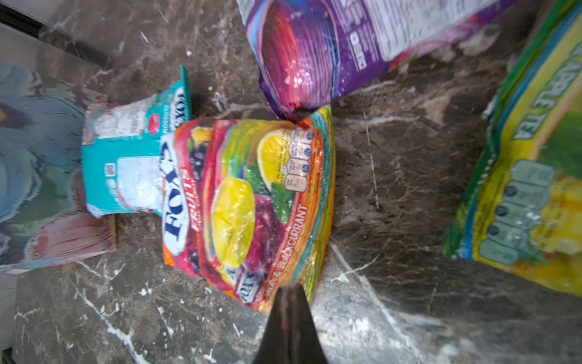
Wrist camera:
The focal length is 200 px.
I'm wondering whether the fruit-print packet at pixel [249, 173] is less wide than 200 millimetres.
yes
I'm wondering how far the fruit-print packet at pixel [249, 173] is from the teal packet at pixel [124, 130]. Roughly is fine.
roughly 163 millimetres
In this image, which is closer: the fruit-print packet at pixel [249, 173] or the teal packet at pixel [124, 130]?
That would be the fruit-print packet.
